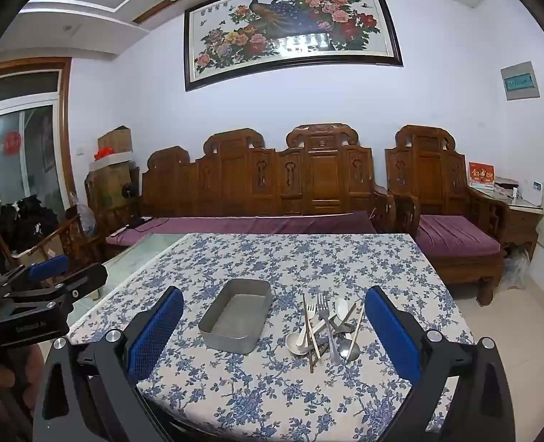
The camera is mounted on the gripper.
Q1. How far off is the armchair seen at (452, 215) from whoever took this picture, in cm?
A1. The camera is 124.5 centimeters from the armchair seen at (452, 215).

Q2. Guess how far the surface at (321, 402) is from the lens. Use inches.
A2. 10.9 inches from the camera.

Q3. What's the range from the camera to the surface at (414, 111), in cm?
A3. About 125.0 centimeters from the camera.

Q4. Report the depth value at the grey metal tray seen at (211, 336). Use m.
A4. The depth is 0.400 meters.

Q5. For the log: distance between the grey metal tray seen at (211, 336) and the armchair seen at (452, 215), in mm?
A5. Close to 1709 millimeters.

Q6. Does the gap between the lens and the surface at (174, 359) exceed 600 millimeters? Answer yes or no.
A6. No.

